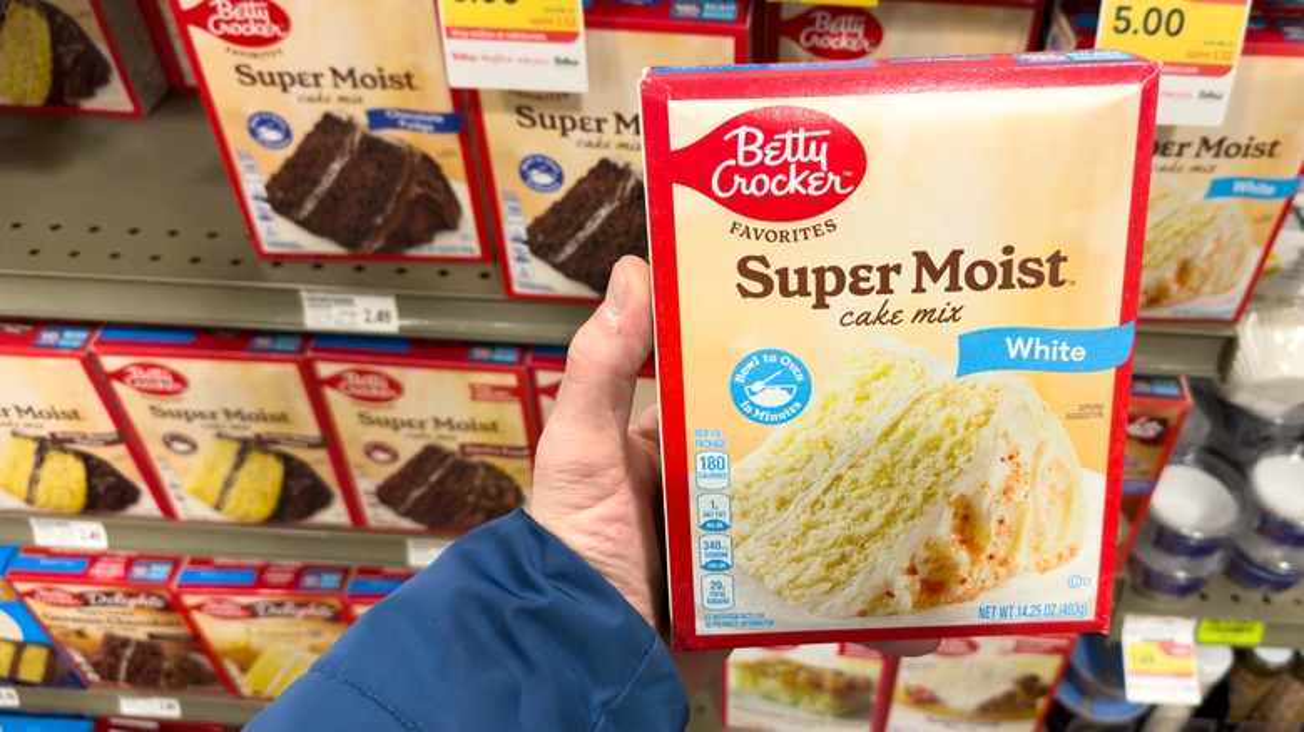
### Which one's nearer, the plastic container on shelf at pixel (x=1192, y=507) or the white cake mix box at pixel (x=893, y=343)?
The white cake mix box is closer.

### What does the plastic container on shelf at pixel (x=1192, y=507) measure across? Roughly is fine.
About 6 centimeters across.

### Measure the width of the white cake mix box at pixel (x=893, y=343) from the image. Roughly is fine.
Something like 16 centimeters.

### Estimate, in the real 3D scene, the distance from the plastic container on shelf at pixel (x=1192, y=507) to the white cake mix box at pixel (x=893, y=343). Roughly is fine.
About 41 centimeters.

